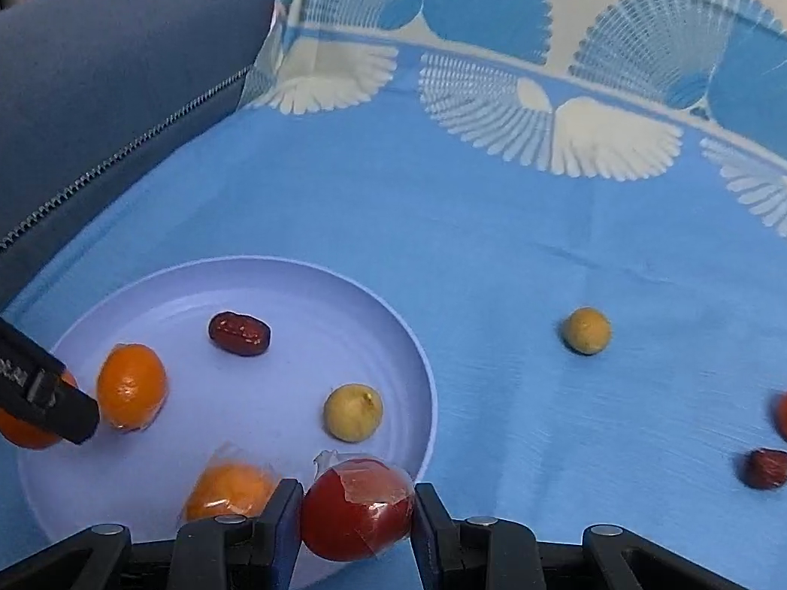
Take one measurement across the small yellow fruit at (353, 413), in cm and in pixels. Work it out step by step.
Physical size ≈ 2.7 cm
Edge pixels: (323, 413), (382, 413)
Apparent size = 382 − 323 = 59 px
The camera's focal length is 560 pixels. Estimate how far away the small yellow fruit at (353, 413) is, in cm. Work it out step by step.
Distance = focal length × physical size / apparent size = 560 × 2.7 / 59 = 25.6 cm
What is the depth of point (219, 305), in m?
0.31
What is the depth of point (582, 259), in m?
0.36
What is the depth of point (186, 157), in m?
0.42
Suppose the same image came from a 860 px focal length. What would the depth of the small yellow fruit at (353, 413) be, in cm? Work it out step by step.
Distance = focal length × physical size / apparent size = 860 × 2.7 / 59 = 39.4 cm
